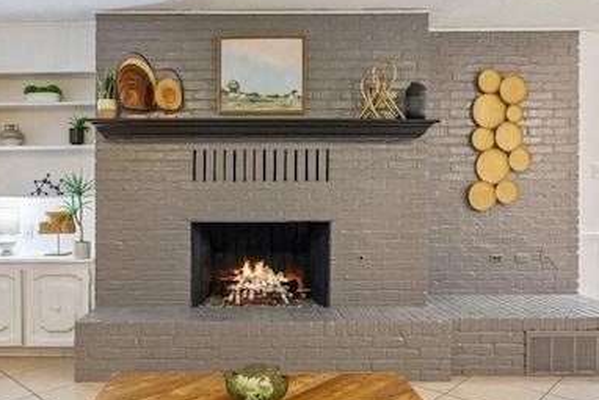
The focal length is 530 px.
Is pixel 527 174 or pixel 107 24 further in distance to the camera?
pixel 527 174

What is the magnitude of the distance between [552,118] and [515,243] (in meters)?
1.06

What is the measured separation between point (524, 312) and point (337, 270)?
1.29 metres

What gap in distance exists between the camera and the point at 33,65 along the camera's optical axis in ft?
13.0

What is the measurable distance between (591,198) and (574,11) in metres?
1.52

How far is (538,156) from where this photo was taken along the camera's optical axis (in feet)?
14.7

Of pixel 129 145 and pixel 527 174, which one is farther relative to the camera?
pixel 527 174

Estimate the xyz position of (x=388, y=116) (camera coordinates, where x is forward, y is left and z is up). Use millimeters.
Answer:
(3837, -619, 591)

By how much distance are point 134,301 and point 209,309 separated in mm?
553

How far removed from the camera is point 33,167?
4192mm

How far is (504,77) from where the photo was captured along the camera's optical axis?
4.43 metres

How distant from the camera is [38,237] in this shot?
4.23 metres

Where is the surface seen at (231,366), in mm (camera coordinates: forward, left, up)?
(3431, 445, -1066)

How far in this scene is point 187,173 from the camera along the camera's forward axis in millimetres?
3786

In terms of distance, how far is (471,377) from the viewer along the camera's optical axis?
3.68 metres

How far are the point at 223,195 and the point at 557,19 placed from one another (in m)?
2.86

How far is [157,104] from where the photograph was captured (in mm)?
3695

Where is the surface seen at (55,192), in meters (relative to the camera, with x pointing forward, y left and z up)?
(4.16, 1.97, 0.06)

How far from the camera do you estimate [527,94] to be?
4.45 metres

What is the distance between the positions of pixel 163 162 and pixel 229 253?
2.92 ft
